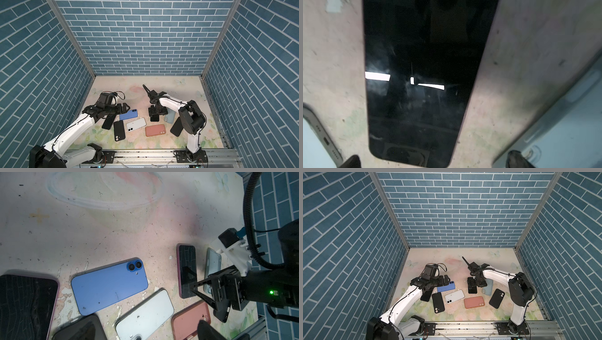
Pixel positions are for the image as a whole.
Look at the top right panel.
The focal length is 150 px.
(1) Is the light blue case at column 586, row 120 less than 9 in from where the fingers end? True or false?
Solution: true
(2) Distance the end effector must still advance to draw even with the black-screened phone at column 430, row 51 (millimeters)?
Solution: 31 mm
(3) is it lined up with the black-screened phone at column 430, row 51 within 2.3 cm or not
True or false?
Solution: false
